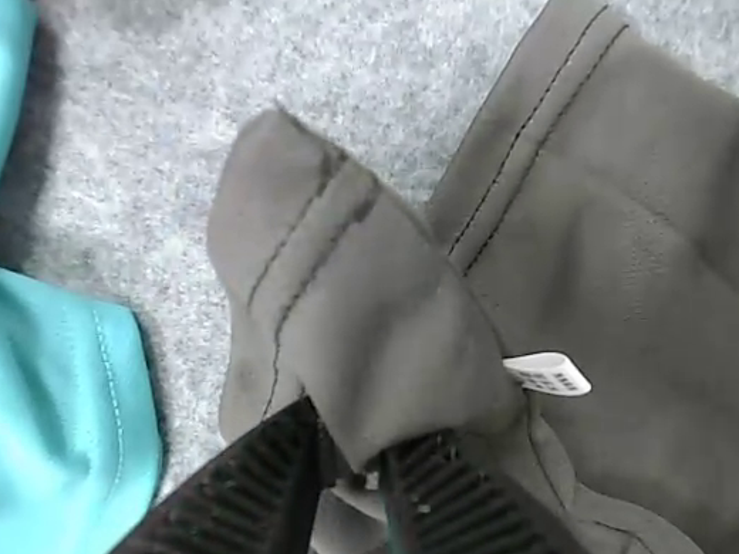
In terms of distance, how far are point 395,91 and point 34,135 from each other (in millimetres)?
94

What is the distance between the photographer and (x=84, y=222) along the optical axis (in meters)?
0.172

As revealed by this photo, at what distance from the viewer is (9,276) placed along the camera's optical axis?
16.4cm

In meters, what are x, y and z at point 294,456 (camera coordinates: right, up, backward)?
(-0.012, -0.029, -0.105)

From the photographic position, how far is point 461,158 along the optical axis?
158 millimetres

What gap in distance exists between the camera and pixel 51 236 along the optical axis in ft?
0.566

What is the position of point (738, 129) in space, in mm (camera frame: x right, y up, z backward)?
(85, 34, -149)

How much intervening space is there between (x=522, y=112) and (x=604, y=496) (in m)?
0.095

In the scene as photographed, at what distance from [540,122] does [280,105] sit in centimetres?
6.6

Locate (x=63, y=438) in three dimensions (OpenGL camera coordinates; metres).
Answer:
(-0.073, -0.038, -0.155)

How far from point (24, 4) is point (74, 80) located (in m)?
0.020

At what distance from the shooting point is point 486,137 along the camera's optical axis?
156 millimetres

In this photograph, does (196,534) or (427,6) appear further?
(427,6)

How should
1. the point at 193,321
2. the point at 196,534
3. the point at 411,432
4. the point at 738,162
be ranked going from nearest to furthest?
1. the point at 196,534
2. the point at 411,432
3. the point at 738,162
4. the point at 193,321

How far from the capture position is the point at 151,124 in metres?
0.170

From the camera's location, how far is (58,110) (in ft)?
0.561

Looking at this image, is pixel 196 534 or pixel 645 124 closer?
pixel 196 534

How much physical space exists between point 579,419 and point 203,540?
0.102 meters

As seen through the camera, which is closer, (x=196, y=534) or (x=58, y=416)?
(x=196, y=534)

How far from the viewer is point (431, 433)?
0.114 m

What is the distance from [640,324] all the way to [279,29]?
0.116 metres

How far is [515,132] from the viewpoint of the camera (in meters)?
0.155

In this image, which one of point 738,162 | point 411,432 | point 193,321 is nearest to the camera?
point 411,432
